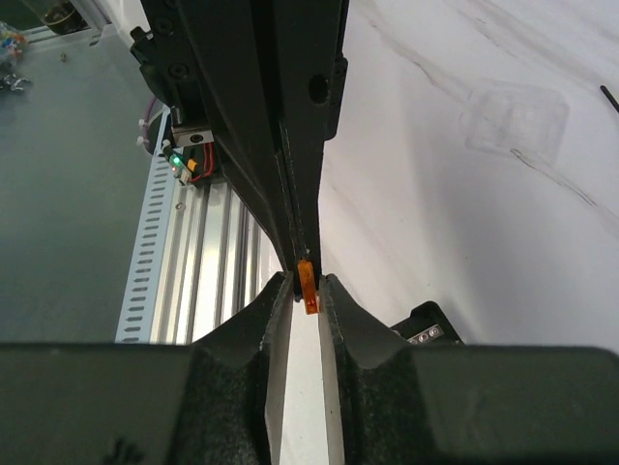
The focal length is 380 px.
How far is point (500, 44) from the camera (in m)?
0.469
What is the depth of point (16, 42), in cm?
66.8
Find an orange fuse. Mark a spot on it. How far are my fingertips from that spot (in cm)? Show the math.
Where the fingertips would meet: pixel (297, 281), depth ~ 14.9 cm
Orange fuse: pixel (308, 285), depth ~ 15.0 cm
Ahead = object depth - fingertip depth = 15.0 - 14.9 = 0.1 cm
Right of the fingertips ~ 0.4 cm
Down from the fingertips ~ 0.2 cm
Total distance = sqrt(ahead**2 + right**2 + down**2) = sqrt(0.1**2 + 0.4**2 + 0.2**2) = 0.5 cm
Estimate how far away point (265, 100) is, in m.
0.128
